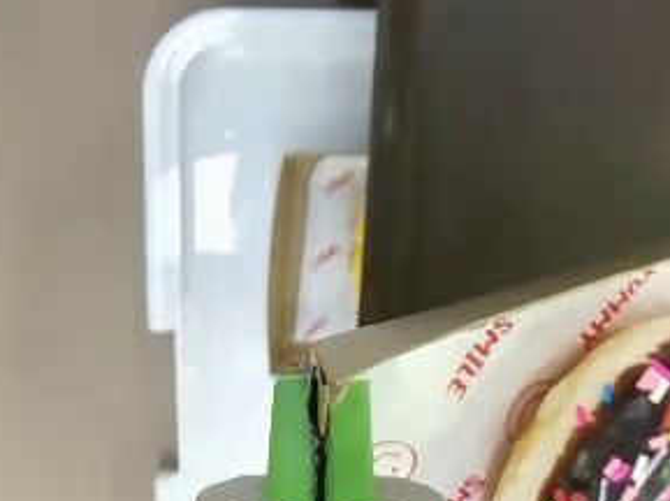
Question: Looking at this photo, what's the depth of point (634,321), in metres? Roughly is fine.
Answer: 0.18 m

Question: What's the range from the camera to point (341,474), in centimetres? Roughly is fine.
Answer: 12 cm

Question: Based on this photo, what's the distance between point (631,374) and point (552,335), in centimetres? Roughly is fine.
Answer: 2 cm

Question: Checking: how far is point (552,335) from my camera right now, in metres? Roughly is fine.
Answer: 0.17 m

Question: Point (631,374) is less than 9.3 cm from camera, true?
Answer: No

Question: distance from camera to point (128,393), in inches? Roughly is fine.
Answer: 20 in

